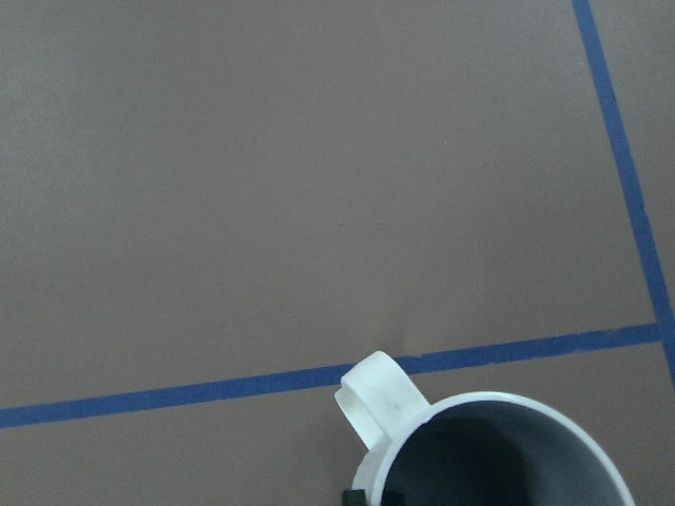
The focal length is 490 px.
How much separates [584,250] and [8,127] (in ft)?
1.14

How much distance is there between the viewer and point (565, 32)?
296 millimetres

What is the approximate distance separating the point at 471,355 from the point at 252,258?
13.1cm

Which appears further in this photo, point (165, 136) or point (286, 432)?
point (165, 136)

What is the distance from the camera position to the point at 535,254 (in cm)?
27.1

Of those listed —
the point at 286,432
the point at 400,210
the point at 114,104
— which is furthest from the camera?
the point at 114,104

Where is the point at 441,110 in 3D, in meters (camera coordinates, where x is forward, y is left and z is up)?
(0.290, -0.061, 0.086)

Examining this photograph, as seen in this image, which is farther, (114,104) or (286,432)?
(114,104)

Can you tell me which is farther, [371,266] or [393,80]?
[393,80]

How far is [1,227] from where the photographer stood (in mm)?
288

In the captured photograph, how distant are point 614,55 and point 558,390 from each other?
0.20m

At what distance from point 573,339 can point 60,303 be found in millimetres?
283

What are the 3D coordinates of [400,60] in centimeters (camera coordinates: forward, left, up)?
(29.7, -3.8, 11.8)

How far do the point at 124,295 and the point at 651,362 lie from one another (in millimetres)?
287

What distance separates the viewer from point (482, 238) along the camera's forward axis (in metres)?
0.27

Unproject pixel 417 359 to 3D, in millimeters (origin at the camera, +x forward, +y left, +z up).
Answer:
(262, -42, -56)

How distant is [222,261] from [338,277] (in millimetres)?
66

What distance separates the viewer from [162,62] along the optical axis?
304 mm

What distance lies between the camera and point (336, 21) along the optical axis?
30.4 centimetres

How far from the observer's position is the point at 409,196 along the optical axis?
0.28 meters

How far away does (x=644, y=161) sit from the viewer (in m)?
0.28

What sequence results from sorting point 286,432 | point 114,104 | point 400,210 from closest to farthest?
point 286,432 < point 400,210 < point 114,104

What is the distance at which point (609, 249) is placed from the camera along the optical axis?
10.60 inches
